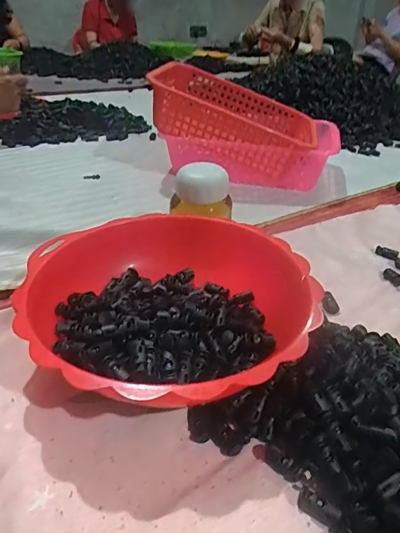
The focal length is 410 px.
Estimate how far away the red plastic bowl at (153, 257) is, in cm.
36.3
